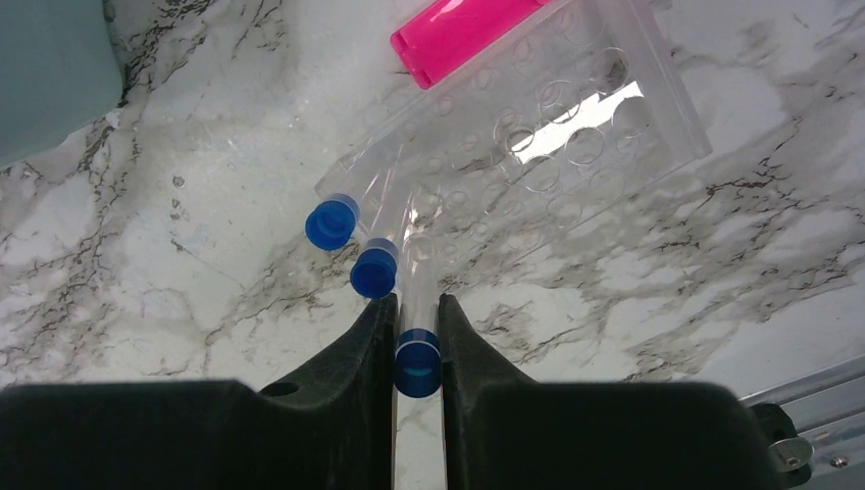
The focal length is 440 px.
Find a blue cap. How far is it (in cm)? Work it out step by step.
Position in the image: (373, 271)
Edges: (364, 295), (386, 251)
Apparent size = √((386 − 364)² + (295 − 251)²) = 49 px
Real size ≈ 1.4 cm
Depth = focal length × real size / apparent size = 440 × 1.4 / 49 = 12.6 cm
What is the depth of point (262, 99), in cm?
19.3
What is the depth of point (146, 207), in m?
0.217
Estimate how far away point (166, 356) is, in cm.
25.9
